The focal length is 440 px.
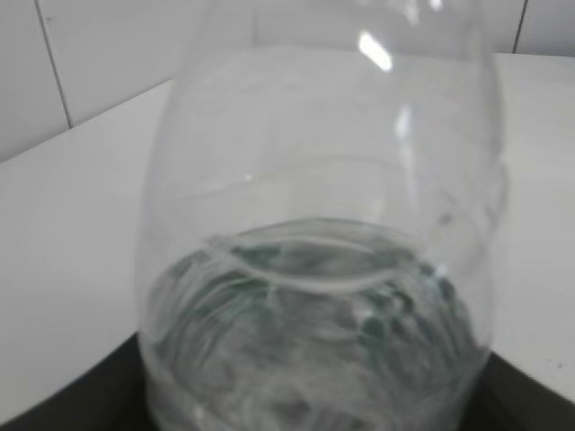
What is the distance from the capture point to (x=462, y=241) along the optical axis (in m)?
0.249

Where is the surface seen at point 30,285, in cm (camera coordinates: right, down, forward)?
(-12.7, 4.2, 22.1)

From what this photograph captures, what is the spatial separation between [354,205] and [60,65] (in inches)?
10.02

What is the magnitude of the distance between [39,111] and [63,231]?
13.5 cm

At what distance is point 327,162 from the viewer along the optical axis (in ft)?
1.040

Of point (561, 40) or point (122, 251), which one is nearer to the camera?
point (122, 251)

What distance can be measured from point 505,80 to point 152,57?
1.238 feet

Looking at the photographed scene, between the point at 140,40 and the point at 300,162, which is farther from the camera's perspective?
the point at 140,40

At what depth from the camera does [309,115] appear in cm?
36.8

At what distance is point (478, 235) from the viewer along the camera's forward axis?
25.4 centimetres

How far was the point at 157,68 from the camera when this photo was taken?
17.69 inches

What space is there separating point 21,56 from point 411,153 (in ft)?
0.955

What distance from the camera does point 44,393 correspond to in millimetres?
171

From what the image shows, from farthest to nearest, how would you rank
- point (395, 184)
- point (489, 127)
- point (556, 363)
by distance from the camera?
point (489, 127)
point (395, 184)
point (556, 363)

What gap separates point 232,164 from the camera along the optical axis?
309mm

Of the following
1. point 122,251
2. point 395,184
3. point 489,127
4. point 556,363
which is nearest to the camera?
point 556,363

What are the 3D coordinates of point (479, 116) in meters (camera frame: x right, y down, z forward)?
(0.166, -0.073, 0.386)

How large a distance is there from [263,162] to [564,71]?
16.44 inches

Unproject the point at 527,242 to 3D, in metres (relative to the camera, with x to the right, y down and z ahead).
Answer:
(0.133, 0.023, 0.247)

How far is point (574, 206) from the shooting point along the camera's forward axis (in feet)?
0.911

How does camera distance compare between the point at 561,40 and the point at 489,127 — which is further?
the point at 561,40

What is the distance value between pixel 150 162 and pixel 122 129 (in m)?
0.073

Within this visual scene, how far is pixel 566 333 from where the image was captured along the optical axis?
7.54 inches
